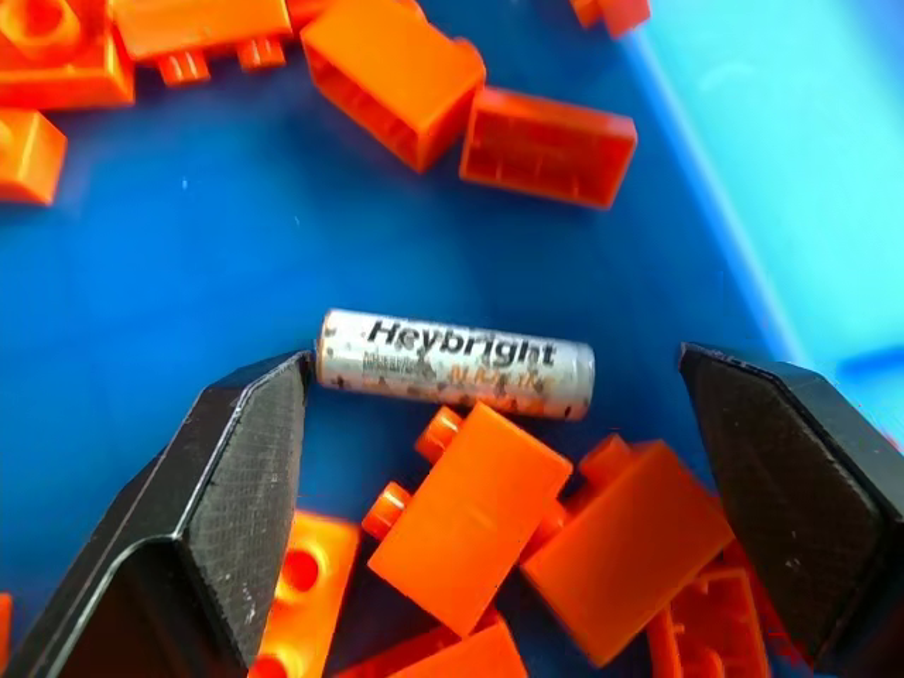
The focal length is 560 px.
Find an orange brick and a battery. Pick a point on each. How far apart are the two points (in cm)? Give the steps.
Orange brick: pixel (641, 528), depth ~ 9.0 cm
Battery: pixel (369, 353), depth ~ 10.0 cm
Offset across the image ~ 5.4 cm
Depth offset = 10.0 - 9.0 = 1.0 cm
Total distance = sqrt(offset across the image**2 + depth offset**2) = sqrt(5.4**2 + 1.0**2) = 5.5 cm
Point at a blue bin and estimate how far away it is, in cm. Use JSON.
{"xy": [228, 211], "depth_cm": 11.6}
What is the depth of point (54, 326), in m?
0.11
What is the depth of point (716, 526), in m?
0.09
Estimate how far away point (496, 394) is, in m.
0.10
